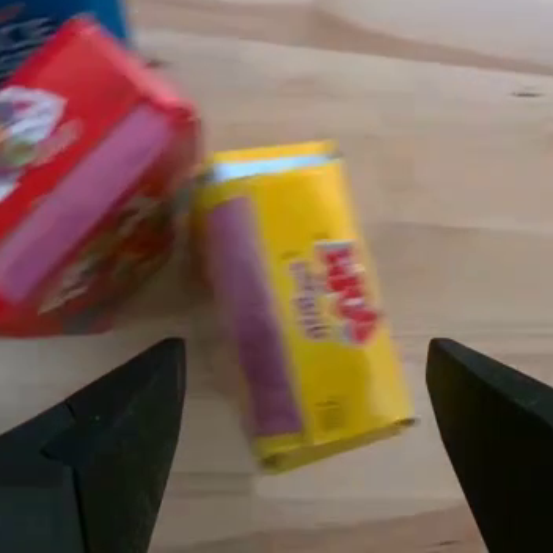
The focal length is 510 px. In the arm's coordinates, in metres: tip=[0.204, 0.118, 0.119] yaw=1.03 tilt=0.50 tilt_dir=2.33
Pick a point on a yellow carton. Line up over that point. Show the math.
Yellow carton: pixel (286, 261)
Spot straight below the gripper: (305, 361)
Offset right in the picture ≈ -0.004 m
Offset up in the picture ≈ 0.023 m
Picture right, in the arm's axes = (cos(yaw), sin(yaw)) = (cos(1.03), sin(1.03)) = (0.515, 0.857)
Picture up, in the arm's axes = (-sin(yaw), cos(yaw)) = (-0.857, 0.515)
Move = offset right · picture right + offset up · picture up = -0.004 · (0.515, 0.857) + 0.023 · (-0.857, 0.515) = (-0.022, 0.008) m
Goal = tip + move = (0.204, 0.118) + (-0.022, 0.008) = (0.182, 0.126) m
Distance to move = √((-0.022)² + 0.008²) = 0.023 m
Lined up before the move (within 0.02 m)? 0.023 ≥ 0.02, so no
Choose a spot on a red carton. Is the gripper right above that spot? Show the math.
Red carton: pixel (24, 220)
Spot straight below the gripper: (305, 361)
Offset right in the picture ≈ -0.064 m
Offset up in the picture ≈ 0.031 m
Picture right, in the arm's axes = (cos(yaw), sin(yaw)) = (cos(1.03), sin(1.03)) = (0.515, 0.857)
Picture up, in the arm's axes = (-sin(yaw), cos(yaw)) = (-0.857, 0.515)
Move = offset right · picture right + offset up · picture up = -0.064 · (0.515, 0.857) + 0.031 · (-0.857, 0.515) = (-0.060, -0.039) m
Goal = tip + move = (0.204, 0.118) + (-0.060, -0.039) = (0.144, 0.079) m
Distance to move = √((-0.060)² + (-0.039)²) = 0.072 m
Lined up (within 0.02 m)? 0.072 ≥ 0.02, so no
